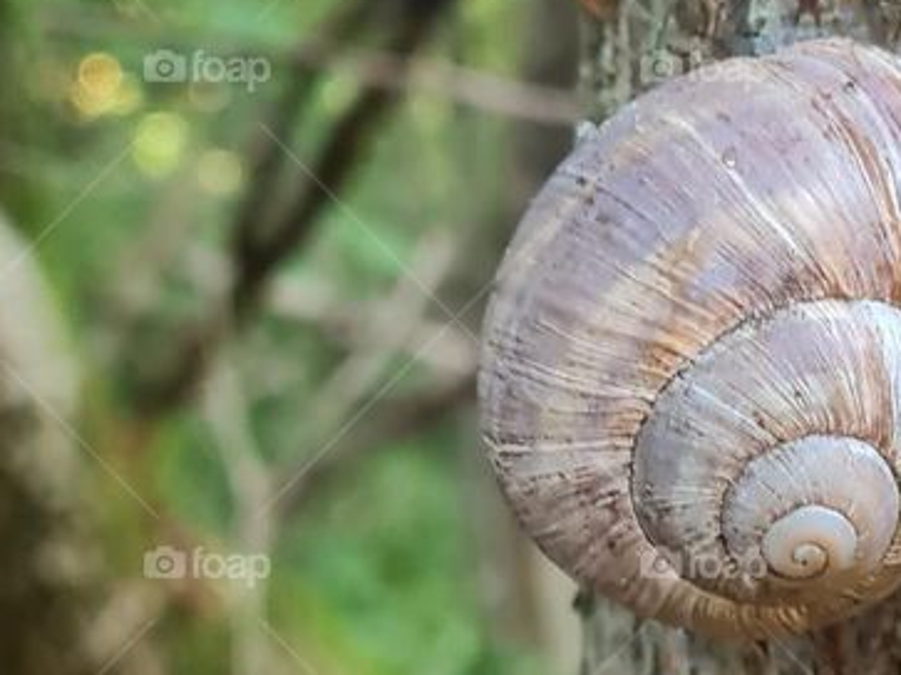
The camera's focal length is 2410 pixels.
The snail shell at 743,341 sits 16.4cm from the camera.
